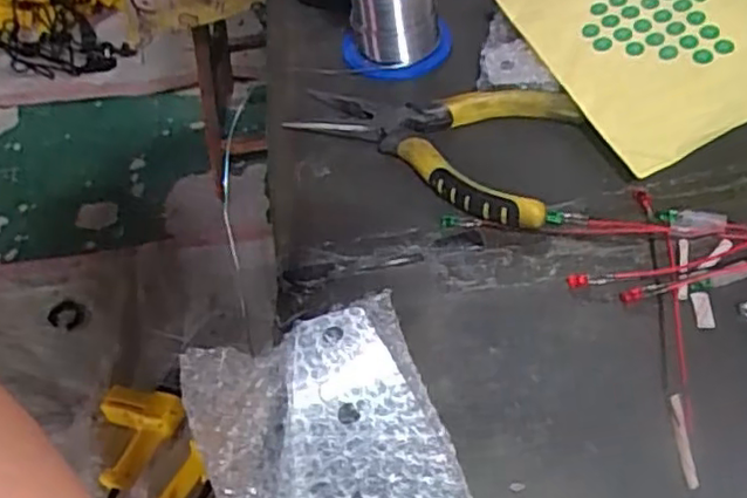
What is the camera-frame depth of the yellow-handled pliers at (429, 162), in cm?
37.9
